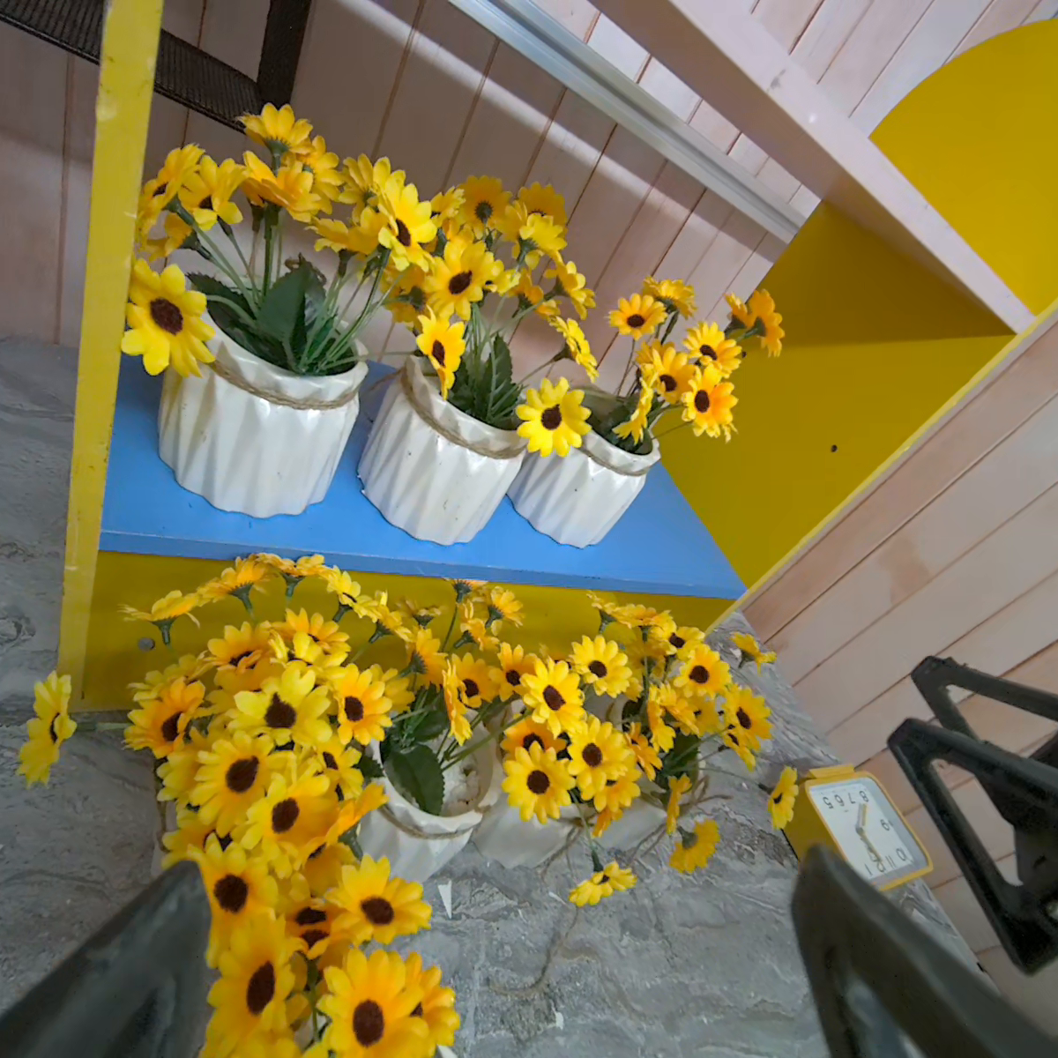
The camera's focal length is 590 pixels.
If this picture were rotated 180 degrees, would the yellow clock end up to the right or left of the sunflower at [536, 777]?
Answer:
left
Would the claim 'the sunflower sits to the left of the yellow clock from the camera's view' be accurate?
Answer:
yes
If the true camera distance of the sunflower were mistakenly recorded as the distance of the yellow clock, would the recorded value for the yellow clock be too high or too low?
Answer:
too low
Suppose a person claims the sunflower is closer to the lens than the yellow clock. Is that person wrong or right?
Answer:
right
